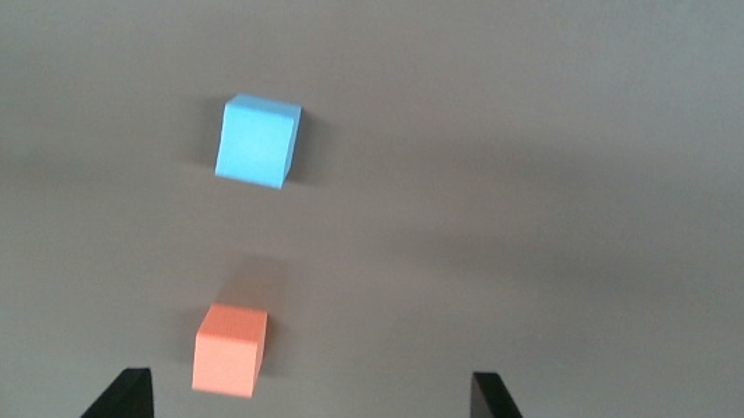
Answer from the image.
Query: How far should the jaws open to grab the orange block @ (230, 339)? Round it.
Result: around 6 centimetres
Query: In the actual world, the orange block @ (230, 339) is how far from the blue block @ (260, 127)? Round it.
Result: around 21 centimetres
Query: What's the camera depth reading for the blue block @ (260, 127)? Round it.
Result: around 45 centimetres
